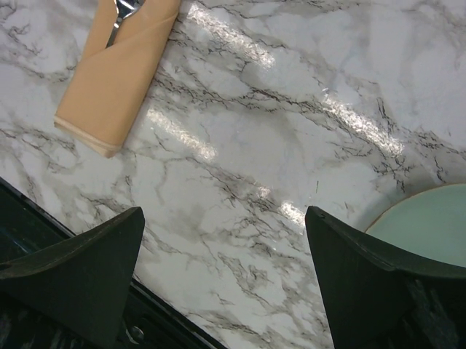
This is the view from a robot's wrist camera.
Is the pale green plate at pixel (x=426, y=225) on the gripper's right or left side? Right.
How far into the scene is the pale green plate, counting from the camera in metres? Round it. 0.28 metres.
